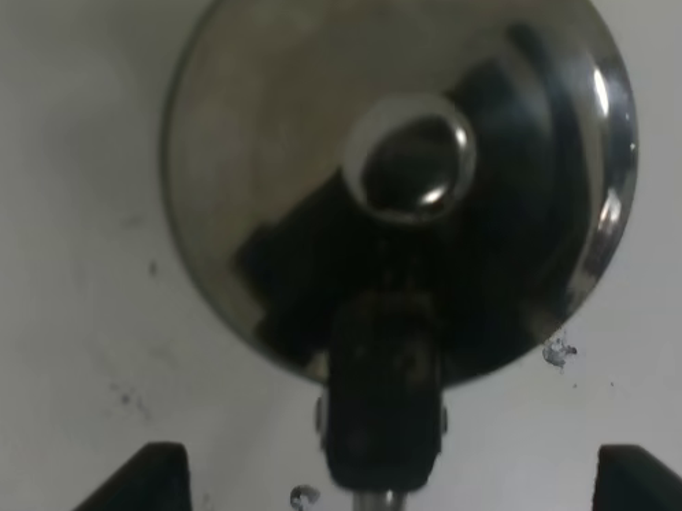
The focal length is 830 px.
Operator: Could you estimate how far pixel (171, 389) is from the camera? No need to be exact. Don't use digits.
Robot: two hundred fourteen millimetres
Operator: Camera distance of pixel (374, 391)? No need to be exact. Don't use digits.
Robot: one hundred seventeen millimetres
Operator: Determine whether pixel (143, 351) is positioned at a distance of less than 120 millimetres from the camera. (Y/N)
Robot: N
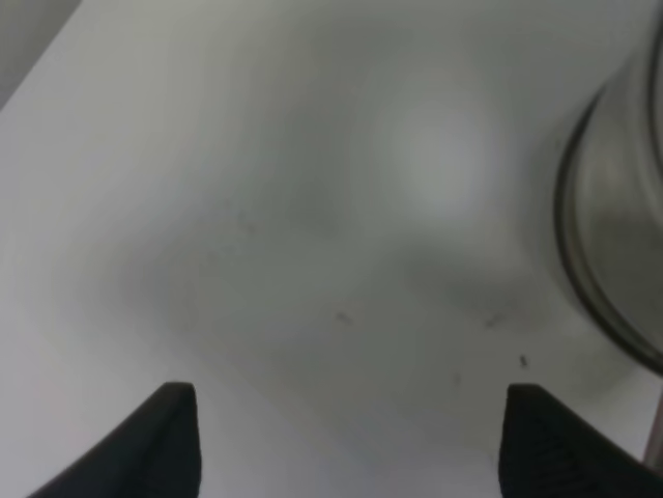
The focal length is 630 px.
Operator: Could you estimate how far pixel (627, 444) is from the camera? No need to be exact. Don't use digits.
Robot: one hundred fifty-nine millimetres
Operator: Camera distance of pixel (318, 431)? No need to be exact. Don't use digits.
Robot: one hundred eighty-seven millimetres
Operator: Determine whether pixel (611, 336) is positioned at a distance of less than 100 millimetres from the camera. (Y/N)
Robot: N
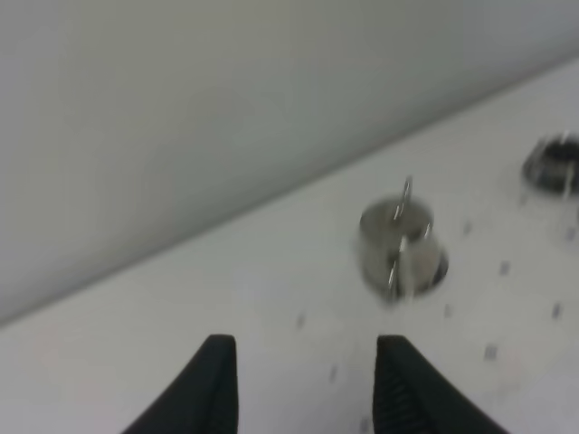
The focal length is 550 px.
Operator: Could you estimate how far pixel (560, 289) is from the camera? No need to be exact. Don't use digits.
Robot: five hundred one millimetres
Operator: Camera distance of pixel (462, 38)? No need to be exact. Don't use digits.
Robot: seven hundred thirty-nine millimetres
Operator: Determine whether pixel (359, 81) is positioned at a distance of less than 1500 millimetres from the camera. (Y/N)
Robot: Y
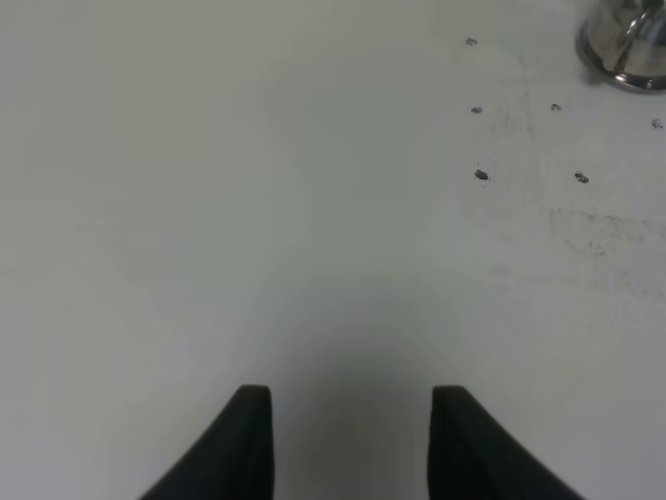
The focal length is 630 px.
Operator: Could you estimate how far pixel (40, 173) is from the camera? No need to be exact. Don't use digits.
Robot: four hundred thirty-five millimetres
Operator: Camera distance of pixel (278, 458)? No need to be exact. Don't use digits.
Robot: three hundred thirty-six millimetres
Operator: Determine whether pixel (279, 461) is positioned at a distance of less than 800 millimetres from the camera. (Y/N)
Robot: Y
